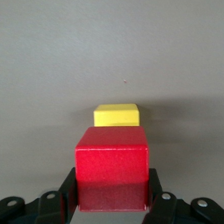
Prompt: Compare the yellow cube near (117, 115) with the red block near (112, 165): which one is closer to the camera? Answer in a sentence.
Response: Of the yellow cube near (117, 115) and the red block near (112, 165), nearest the camera position is the red block.

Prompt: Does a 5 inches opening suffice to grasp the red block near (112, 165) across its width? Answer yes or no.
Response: yes

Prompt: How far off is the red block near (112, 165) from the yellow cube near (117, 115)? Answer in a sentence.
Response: Going straight from the yellow cube near (117, 115) to the red block near (112, 165) covers 9.4 centimeters.

